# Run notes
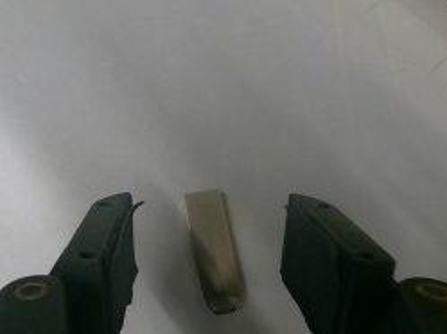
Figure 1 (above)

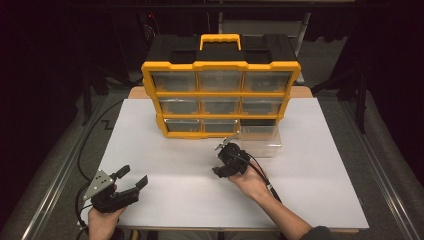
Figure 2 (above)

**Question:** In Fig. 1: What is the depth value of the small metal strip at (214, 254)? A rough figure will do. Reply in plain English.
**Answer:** Measured from the camera, the small metal strip at (214, 254) is 5 inches away.

